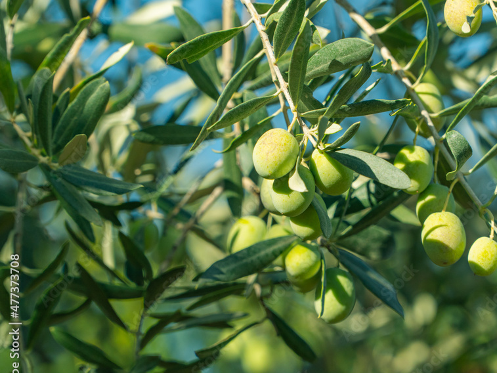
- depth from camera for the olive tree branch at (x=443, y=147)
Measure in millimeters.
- 279 millimeters
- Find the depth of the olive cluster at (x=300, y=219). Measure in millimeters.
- 267 millimeters
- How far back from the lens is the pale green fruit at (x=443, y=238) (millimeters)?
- 258 millimeters
